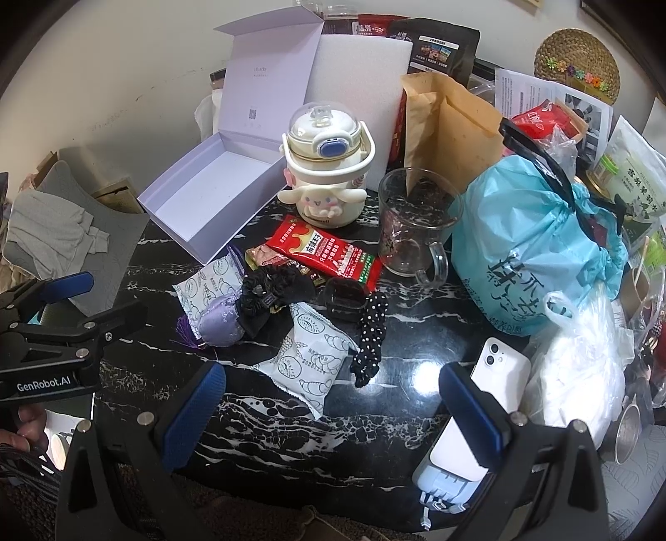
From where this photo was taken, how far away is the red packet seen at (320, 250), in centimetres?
30.6 cm
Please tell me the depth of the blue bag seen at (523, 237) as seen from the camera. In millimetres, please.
169 mm
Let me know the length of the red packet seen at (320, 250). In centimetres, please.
14.0 cm
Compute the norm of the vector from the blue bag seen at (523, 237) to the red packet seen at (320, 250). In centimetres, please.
22.2 cm
